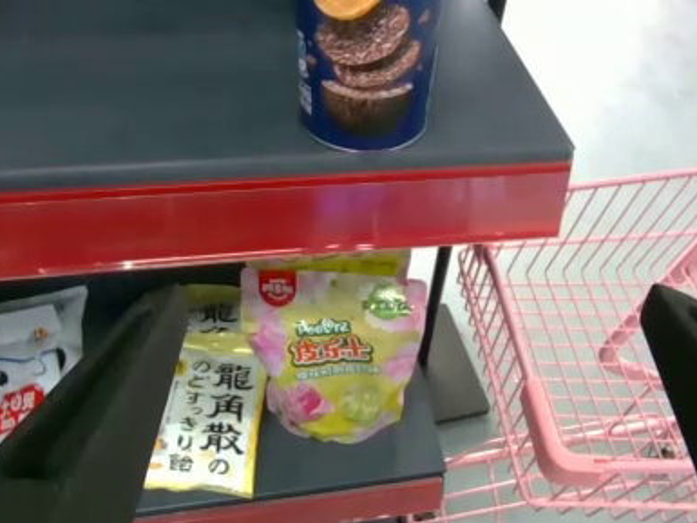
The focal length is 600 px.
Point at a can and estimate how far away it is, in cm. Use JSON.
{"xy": [364, 37], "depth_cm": 24.5}
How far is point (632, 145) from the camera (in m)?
1.875
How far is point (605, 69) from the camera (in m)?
2.127
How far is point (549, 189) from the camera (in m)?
0.310
